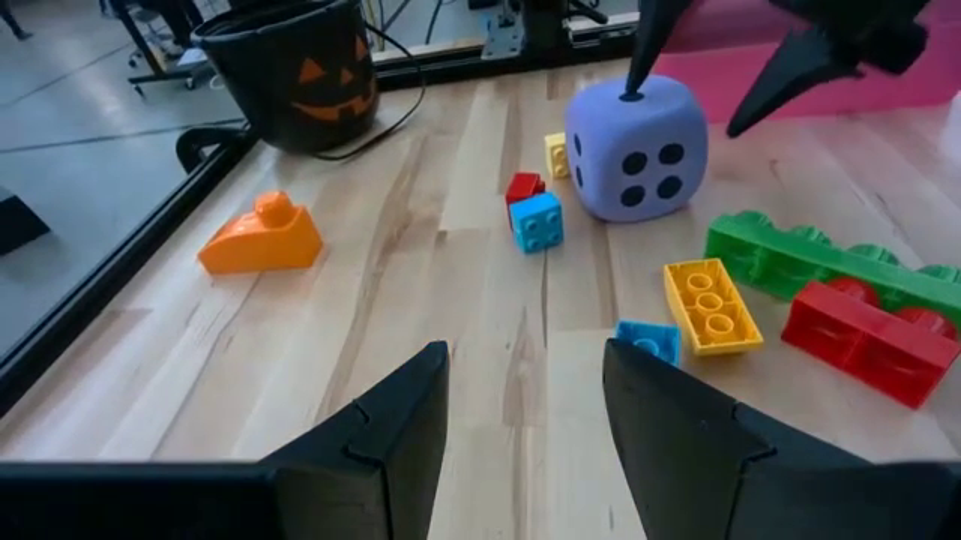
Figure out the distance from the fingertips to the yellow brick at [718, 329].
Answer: 7.1 inches
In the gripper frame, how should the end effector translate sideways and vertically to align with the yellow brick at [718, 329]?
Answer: 4.3 inches to the right, then 2.2 inches down
